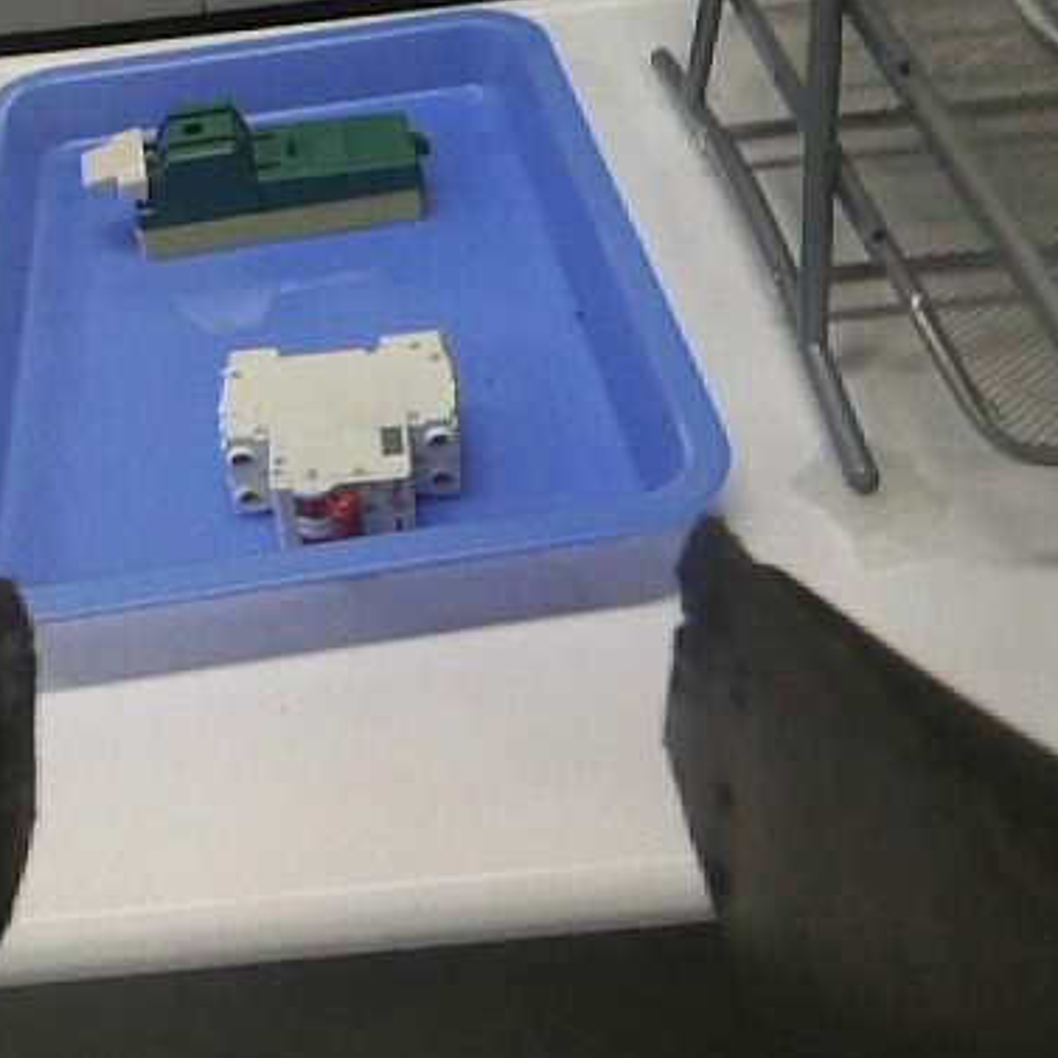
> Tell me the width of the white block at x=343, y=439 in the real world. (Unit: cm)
7.3 cm
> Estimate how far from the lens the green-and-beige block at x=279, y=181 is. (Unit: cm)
54.6 cm
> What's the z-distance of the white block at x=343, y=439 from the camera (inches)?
16.8 in
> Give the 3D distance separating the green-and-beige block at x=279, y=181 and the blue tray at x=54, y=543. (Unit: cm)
17.3 cm
